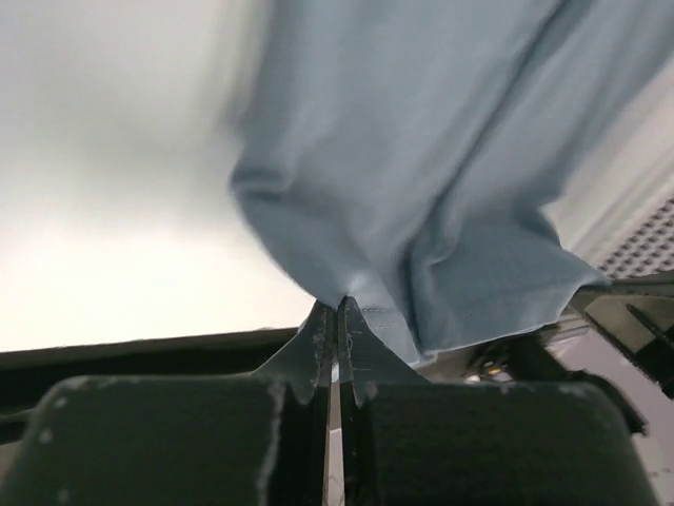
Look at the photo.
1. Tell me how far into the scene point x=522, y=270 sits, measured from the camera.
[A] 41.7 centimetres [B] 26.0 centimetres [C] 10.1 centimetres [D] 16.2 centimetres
B
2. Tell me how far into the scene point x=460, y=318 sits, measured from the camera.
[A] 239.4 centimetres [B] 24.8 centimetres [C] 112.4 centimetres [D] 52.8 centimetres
B
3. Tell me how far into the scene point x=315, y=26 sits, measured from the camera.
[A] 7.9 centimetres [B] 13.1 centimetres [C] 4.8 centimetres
B
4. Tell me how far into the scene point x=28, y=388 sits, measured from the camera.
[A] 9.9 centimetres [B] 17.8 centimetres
B
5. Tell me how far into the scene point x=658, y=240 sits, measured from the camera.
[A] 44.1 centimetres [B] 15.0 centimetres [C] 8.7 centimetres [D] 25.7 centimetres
A
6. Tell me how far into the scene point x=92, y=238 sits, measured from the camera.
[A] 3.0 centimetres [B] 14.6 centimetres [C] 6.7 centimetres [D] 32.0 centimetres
B
